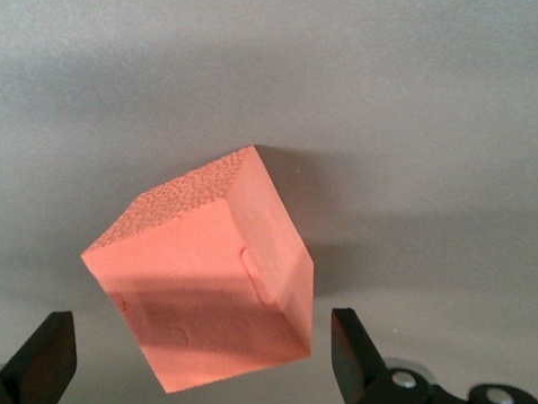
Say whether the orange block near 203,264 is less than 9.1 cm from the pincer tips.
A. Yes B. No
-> A.
